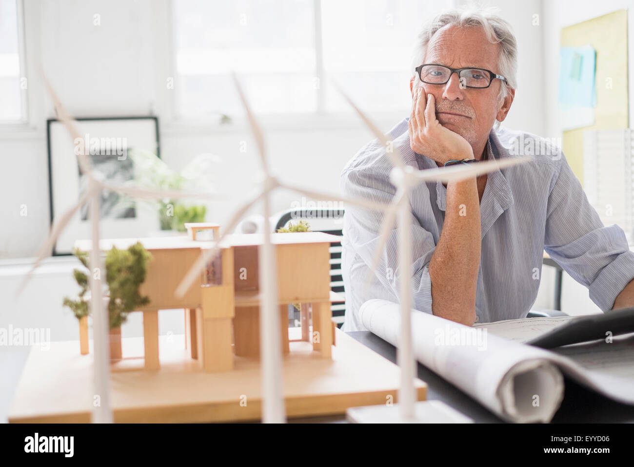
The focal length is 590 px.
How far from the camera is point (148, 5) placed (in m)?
3.57

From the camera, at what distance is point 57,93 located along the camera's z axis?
3.37 meters

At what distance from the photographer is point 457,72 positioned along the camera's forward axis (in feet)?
4.55

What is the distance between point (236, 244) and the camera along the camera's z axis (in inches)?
30.7

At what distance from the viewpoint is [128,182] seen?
3.41 meters

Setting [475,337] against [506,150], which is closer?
[475,337]

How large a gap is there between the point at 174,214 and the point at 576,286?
248 centimetres

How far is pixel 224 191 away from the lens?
3.73 m

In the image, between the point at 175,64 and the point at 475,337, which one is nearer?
the point at 475,337

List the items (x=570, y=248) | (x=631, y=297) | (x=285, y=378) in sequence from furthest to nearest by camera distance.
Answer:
(x=570, y=248) > (x=631, y=297) > (x=285, y=378)

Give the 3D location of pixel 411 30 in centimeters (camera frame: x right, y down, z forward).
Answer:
(64, -137, 398)

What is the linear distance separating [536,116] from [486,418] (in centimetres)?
394

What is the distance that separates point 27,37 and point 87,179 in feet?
11.6

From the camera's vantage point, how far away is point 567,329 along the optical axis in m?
0.80

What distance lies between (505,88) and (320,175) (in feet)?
8.01

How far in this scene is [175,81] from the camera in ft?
12.1

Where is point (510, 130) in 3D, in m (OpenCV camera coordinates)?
(0.57, -0.30, 1.72)

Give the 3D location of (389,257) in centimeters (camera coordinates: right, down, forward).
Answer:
(15, 5, 124)

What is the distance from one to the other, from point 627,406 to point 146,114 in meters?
3.45

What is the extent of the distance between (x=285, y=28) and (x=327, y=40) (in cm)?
29

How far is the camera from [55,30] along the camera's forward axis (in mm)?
3508

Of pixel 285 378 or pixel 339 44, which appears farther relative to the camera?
pixel 339 44

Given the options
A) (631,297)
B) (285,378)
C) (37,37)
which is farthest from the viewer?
(37,37)
